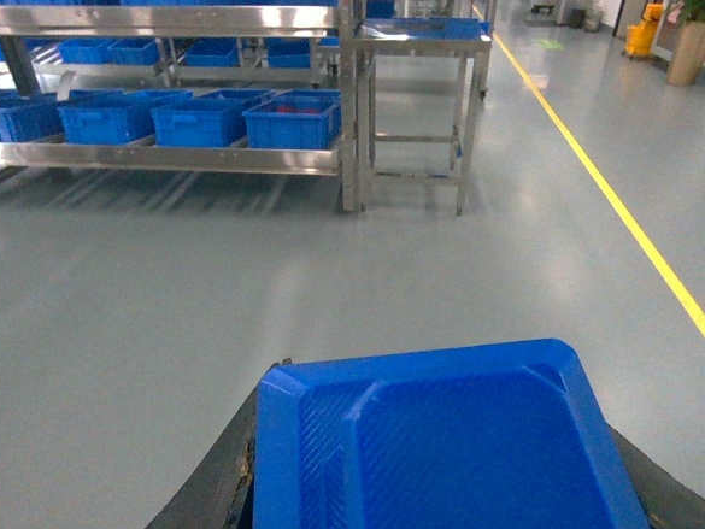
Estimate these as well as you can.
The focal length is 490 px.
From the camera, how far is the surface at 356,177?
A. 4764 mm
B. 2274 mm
B
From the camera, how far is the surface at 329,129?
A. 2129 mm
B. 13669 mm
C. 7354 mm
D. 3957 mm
A
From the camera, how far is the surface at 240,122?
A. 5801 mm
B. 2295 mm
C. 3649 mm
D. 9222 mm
B
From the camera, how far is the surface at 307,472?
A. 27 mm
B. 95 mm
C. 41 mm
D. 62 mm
D
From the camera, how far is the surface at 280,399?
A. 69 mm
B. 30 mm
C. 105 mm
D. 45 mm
A
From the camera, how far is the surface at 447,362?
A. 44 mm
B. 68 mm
B
